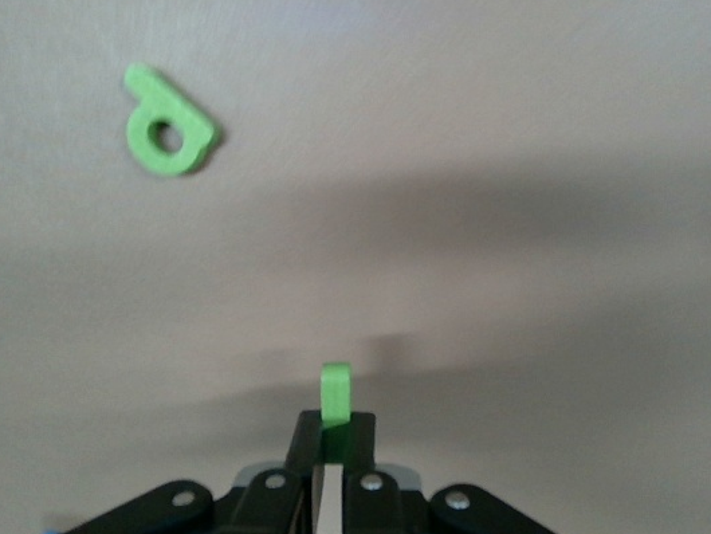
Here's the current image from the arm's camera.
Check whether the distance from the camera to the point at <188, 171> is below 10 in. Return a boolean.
True
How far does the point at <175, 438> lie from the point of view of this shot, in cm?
It's 20.2 cm away.
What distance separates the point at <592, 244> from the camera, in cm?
About 17.7 cm from the camera.
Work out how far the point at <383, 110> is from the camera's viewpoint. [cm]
Roughly 16.8 cm.
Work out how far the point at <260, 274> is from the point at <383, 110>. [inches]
Just about 2.8 in.
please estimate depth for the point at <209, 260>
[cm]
18.3 cm.
